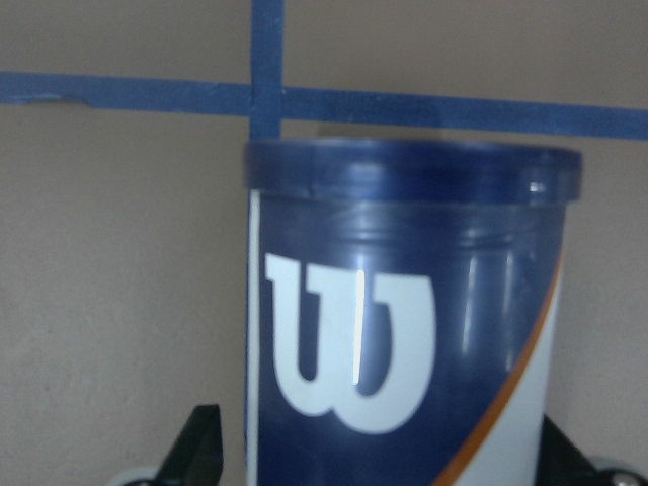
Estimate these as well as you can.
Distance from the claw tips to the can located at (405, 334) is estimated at 50 mm.
